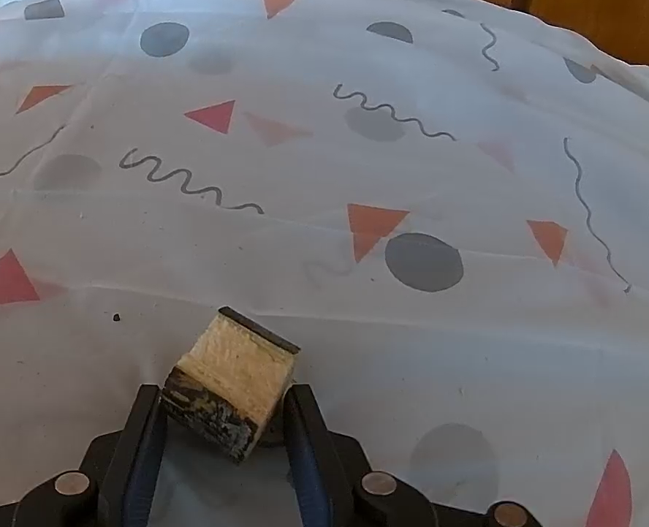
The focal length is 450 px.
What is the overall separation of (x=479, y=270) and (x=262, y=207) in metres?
0.09

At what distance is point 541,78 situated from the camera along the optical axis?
0.25 metres

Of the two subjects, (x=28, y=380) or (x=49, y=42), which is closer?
(x=28, y=380)

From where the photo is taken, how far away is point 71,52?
0.23 m

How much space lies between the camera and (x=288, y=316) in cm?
14.0

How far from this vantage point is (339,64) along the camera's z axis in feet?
0.80

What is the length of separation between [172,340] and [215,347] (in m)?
0.03

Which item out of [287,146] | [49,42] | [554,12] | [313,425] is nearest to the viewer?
[313,425]

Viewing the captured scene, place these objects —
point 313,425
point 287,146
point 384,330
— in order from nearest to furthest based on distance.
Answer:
point 313,425, point 384,330, point 287,146

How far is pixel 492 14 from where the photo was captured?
33.0cm

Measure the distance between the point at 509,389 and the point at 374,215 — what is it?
0.271 feet

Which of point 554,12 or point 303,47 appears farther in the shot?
point 554,12

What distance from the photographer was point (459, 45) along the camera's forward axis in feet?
0.83

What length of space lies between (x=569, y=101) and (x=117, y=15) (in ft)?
0.98

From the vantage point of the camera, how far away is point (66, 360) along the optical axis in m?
0.12

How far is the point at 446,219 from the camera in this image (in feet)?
0.60

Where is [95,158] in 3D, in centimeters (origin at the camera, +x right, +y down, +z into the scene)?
(-9.8, -4.7, 17.4)

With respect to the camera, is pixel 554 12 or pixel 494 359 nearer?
pixel 494 359

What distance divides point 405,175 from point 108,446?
0.16m

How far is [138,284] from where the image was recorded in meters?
0.14

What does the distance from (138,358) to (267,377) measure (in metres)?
0.04

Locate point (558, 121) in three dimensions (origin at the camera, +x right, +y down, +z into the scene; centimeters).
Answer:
(12.8, -7.4, 20.8)

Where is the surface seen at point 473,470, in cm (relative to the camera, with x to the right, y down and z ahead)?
(4.7, 5.9, 11.8)
